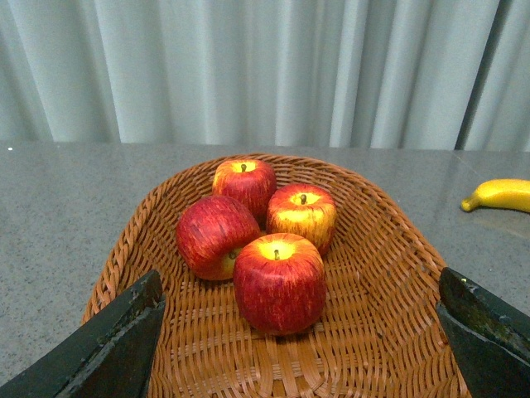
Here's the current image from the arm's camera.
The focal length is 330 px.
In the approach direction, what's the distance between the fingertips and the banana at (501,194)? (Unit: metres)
roughly 0.298 metres
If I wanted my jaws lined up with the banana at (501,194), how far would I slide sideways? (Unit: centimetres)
right: 30.0 centimetres
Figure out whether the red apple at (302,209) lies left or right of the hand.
right
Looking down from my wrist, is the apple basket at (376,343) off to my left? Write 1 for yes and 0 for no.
0
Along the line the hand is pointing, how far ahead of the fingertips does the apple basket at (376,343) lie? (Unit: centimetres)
roughly 8.0 centimetres
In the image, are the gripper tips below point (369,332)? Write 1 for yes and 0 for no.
0
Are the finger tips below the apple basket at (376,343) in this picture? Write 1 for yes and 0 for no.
0
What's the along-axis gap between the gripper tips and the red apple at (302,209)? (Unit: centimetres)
roughly 17.0 centimetres
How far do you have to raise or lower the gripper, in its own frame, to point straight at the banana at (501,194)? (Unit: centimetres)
down: 13.3 centimetres
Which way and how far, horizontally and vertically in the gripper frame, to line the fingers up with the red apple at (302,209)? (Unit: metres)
right: 0.024 metres, down: 0.079 metres
